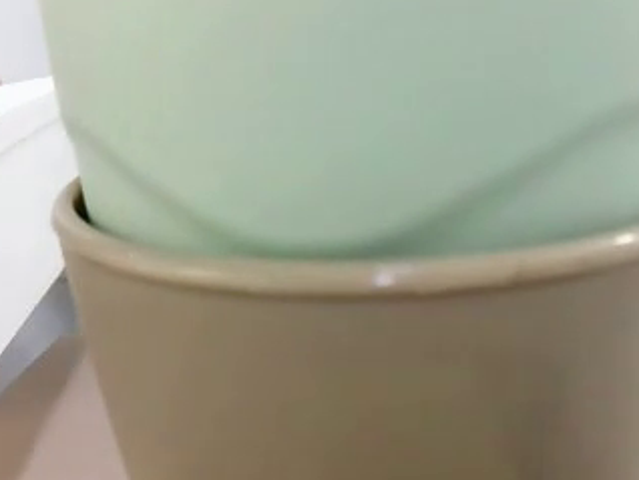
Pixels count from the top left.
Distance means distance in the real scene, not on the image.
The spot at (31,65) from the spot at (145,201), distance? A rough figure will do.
98 in
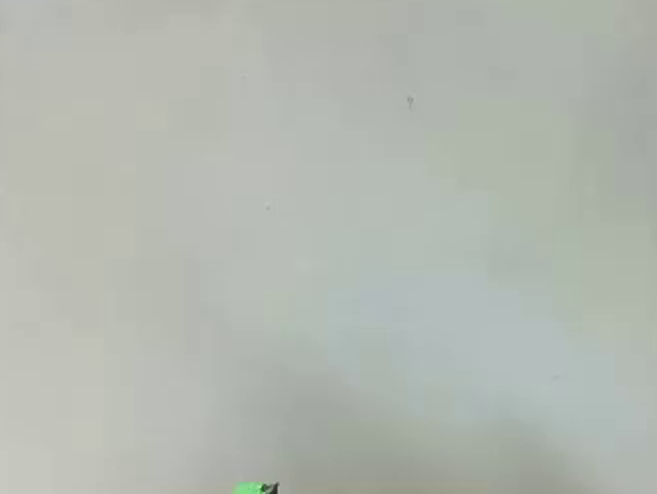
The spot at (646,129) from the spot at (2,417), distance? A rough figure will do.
11 in
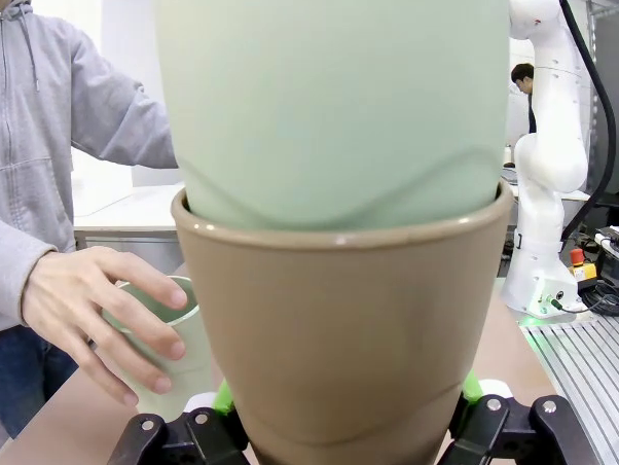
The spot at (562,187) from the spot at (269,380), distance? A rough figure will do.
30 in
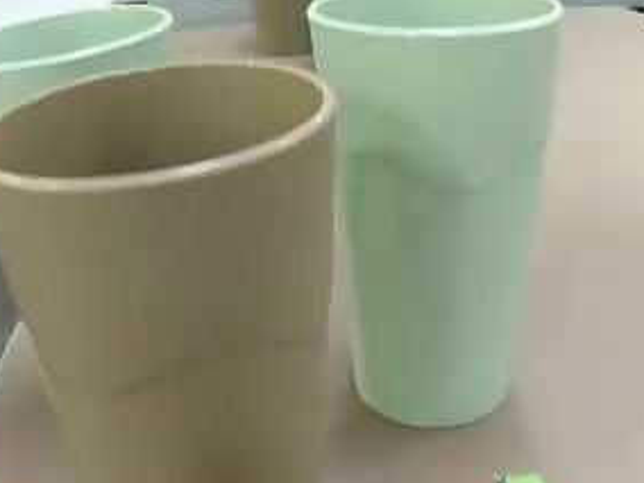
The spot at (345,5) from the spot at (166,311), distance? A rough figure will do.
7 in
